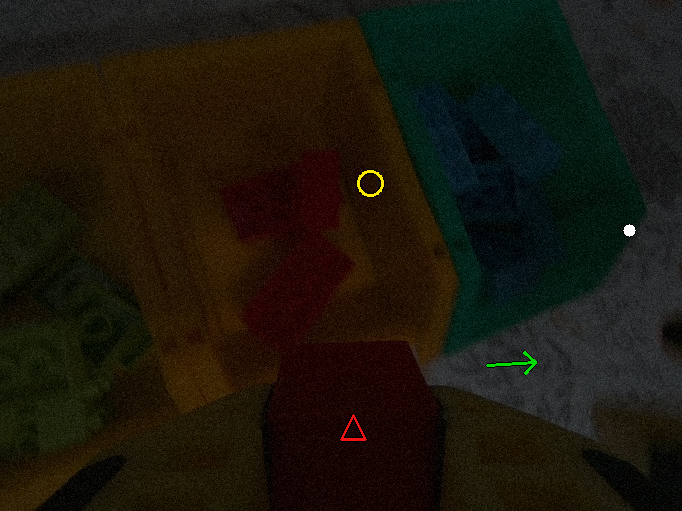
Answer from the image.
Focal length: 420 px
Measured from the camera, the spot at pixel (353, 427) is 72mm away.
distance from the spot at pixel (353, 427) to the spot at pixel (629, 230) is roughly 226mm
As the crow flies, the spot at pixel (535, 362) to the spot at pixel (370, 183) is 170mm.
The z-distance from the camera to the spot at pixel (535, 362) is 281mm.
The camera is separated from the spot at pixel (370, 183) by 226mm.
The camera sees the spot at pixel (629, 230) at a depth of 229mm.
